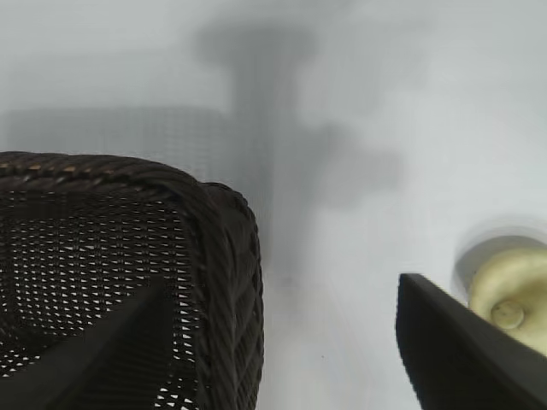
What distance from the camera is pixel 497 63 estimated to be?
0.276 meters

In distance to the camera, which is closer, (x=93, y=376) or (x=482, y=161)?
(x=93, y=376)

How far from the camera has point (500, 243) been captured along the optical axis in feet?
0.894

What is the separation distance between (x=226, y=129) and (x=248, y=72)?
0.156ft

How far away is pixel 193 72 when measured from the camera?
0.359 metres

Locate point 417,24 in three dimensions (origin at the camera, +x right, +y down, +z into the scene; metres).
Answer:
(0.094, -0.114, 0.295)

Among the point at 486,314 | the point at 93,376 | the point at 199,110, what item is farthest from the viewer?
the point at 199,110

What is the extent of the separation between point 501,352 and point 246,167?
27.3 centimetres

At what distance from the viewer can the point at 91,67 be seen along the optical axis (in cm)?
38.1

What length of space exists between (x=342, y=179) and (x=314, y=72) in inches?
3.22

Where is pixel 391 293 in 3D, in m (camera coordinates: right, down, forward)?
(0.078, 0.066, 0.296)

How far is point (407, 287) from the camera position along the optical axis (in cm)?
11.0

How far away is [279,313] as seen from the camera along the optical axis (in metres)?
0.324

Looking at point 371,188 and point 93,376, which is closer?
point 93,376

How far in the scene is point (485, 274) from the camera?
259mm

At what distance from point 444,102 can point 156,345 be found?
0.805ft

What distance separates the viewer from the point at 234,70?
0.346 m

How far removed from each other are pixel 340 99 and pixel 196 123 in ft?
0.391

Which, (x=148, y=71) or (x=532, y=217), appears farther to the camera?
(x=148, y=71)

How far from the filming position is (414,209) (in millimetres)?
292

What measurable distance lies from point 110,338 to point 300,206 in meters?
0.240

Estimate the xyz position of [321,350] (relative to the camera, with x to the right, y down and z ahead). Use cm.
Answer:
(3.2, 11.0, 31.1)

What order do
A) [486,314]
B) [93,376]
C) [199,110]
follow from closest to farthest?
1. [93,376]
2. [486,314]
3. [199,110]
